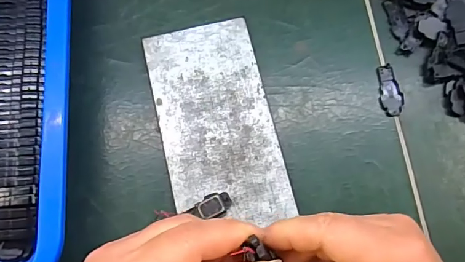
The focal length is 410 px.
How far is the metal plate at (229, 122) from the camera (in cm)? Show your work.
Opposite edges: (216, 22), (262, 226)
Real size ≈ 14.9 cm
Size in the image = √((262 − 216)² + (226 − 22)²) = 209 px
Distance = focal length × real size / size in the image = 410 × 14.9 / 209 = 29.2 cm
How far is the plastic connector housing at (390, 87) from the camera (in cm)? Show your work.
Opposite edges: (380, 65), (397, 116)
Real size ≈ 3.9 cm
Size in the image = √((397 − 380)² + (116 − 65)²) = 54 px
Distance = focal length × real size / size in the image = 410 × 3.9 / 54 = 29.6 cm
